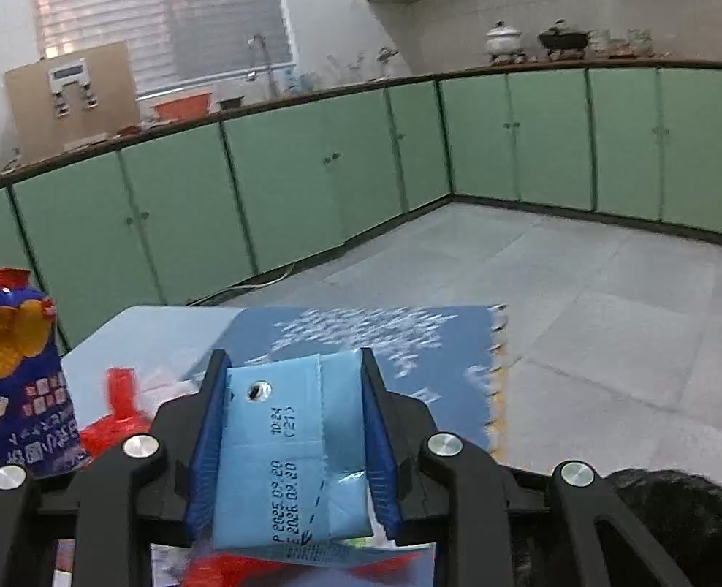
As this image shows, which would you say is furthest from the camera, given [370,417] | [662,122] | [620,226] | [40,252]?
[620,226]

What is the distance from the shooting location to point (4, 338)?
169 millimetres

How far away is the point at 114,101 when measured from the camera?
153.3cm

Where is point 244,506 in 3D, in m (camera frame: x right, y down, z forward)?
(-0.025, 0.050, 0.093)

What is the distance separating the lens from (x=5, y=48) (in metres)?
1.340

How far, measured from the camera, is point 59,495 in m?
0.063

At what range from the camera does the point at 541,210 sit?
2.291 meters

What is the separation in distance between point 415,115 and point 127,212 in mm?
1627

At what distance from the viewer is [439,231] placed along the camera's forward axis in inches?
91.10

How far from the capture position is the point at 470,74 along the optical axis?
7.342 ft

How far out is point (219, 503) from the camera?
0.093 metres

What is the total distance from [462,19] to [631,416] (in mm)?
2712

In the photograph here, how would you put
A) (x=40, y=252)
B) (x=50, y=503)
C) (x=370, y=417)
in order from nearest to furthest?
1. (x=50, y=503)
2. (x=370, y=417)
3. (x=40, y=252)

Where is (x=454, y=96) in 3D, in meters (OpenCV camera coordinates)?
(0.573, -1.113, 2.382)

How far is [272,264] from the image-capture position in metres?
1.994

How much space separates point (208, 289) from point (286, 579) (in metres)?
1.691

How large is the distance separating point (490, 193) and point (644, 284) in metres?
1.232

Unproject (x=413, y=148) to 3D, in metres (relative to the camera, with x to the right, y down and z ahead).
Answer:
(0.305, -0.797, 2.401)

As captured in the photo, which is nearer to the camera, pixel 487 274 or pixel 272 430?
pixel 272 430

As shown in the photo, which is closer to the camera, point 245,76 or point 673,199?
point 673,199

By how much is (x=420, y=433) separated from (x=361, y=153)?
7.174ft

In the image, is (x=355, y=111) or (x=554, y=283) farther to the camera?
(x=355, y=111)

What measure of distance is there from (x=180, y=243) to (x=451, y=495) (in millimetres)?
1789
